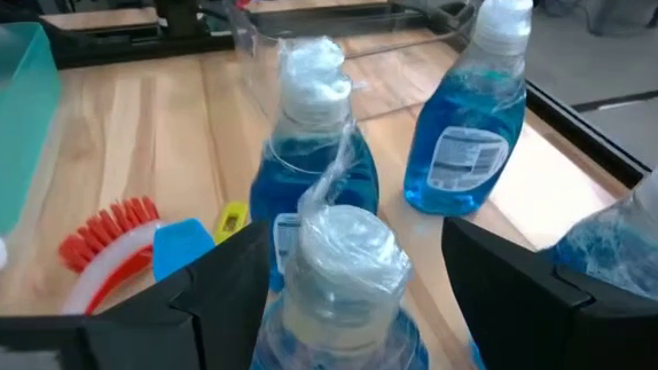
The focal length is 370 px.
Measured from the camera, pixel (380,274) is 92 mm away.
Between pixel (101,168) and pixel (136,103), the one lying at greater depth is pixel (136,103).
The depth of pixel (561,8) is 2944 mm.
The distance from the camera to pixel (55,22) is 522 mm.
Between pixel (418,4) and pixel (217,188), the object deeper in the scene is pixel (418,4).
